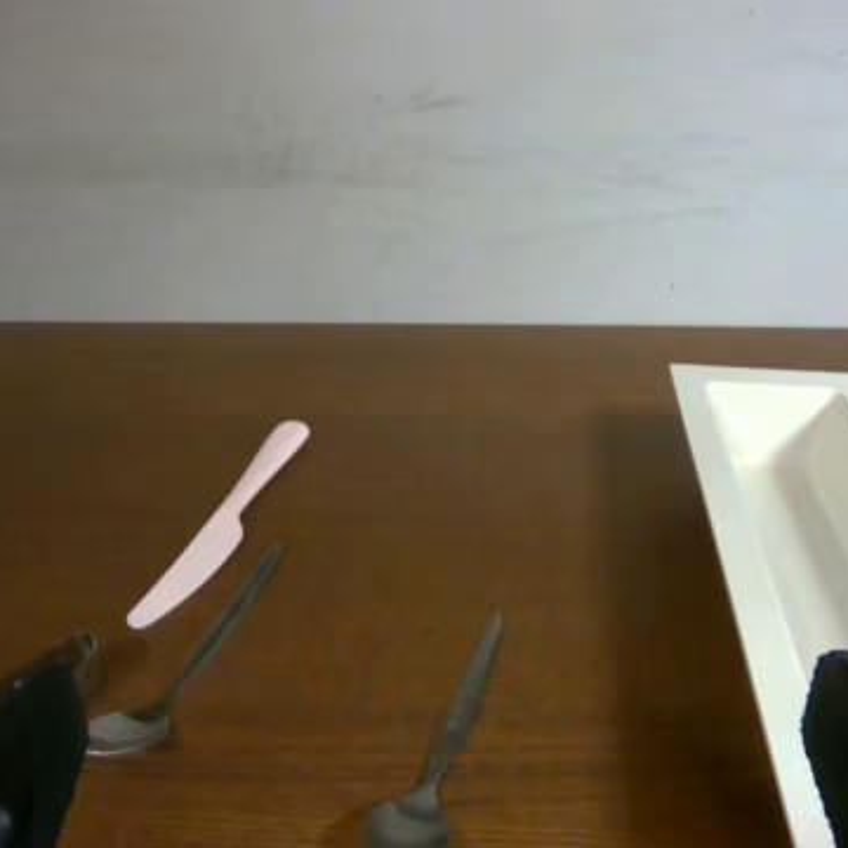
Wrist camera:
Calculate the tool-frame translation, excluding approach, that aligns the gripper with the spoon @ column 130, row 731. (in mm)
left 117 millimeters, down 152 millimeters

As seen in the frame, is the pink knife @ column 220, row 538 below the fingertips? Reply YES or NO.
NO

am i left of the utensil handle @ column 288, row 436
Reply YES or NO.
NO

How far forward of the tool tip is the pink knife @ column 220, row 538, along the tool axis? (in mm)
246 millimeters

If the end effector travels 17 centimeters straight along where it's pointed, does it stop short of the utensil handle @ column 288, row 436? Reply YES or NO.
YES

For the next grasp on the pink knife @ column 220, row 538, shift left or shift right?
left

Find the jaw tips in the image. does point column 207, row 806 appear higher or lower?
lower

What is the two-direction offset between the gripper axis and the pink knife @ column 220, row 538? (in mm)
left 115 millimeters, down 146 millimeters

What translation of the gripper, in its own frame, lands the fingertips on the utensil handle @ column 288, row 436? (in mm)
left 98 millimeters, down 136 millimeters, forward 338 millimeters

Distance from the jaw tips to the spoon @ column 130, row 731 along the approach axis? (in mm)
130 millimeters

